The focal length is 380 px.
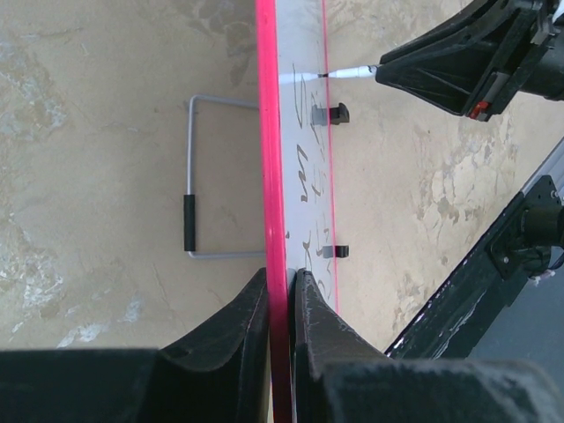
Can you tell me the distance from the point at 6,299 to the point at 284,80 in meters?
0.300

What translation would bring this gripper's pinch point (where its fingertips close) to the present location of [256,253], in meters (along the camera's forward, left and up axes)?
(0.246, 0.027, -0.018)

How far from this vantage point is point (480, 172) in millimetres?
551

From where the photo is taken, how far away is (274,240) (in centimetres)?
11.2

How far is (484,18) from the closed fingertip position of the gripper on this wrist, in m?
0.230

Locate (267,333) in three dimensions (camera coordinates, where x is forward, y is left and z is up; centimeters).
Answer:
(10.3, 0.4, -3.3)

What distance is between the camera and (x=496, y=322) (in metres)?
0.559

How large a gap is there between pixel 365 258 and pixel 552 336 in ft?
1.446

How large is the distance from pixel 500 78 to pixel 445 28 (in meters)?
0.059

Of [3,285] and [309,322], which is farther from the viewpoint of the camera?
[3,285]

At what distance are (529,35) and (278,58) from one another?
216mm

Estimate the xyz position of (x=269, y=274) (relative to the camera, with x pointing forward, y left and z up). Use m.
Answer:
(0.112, 0.004, -0.019)

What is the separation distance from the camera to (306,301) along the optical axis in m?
0.106

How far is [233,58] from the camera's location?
1.251ft

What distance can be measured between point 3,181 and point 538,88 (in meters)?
0.410

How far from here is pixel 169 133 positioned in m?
0.355

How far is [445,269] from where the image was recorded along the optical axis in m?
0.520

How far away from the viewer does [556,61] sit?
24.9 centimetres

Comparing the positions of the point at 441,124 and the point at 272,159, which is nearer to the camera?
the point at 272,159

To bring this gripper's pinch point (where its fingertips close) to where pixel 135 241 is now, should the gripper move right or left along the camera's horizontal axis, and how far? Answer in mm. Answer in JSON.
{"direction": "left", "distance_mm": 131}

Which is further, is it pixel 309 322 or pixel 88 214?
pixel 88 214

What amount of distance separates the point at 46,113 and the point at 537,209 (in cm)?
63.9

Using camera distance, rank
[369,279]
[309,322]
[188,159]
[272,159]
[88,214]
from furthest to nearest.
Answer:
1. [369,279]
2. [188,159]
3. [88,214]
4. [272,159]
5. [309,322]

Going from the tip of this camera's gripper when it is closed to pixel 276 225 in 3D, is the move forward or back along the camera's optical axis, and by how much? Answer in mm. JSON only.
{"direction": "back", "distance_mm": 36}

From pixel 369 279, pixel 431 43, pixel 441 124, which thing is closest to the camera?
pixel 431 43

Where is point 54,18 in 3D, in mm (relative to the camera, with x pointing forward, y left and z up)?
(316, 184, 155)

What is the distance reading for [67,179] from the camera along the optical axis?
1.052 feet
